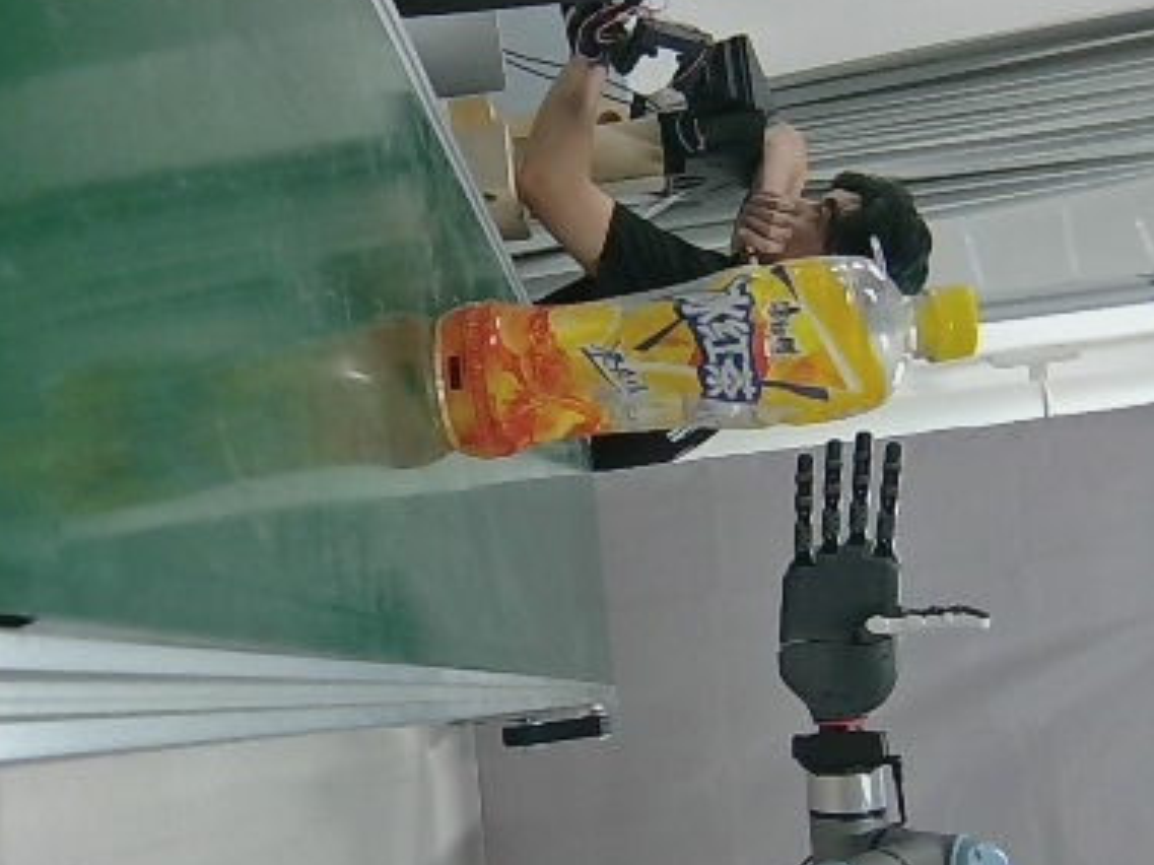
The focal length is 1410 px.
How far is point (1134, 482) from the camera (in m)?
1.637
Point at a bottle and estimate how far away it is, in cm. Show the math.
Pixel: (811, 339)
Edges: (699, 281), (714, 423)
Apparent span = √((714 − 699)² + (423 − 281)²) = 143 px
True span ≈ 6.0 cm
Depth = focal length × true span ÷ apparent span = 1410 × 6.0 ÷ 143 = 59.2 cm
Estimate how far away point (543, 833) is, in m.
1.693
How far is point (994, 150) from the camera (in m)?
2.873
